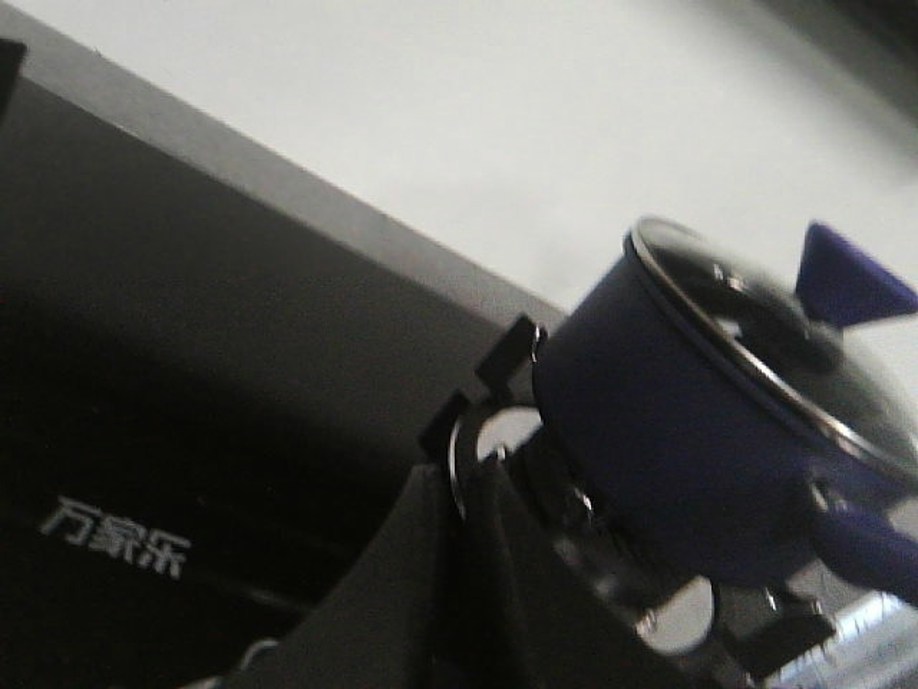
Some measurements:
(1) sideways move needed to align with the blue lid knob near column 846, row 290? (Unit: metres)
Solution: right 0.152 metres
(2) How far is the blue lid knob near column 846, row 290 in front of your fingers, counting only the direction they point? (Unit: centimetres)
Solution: approx. 16.1 centimetres
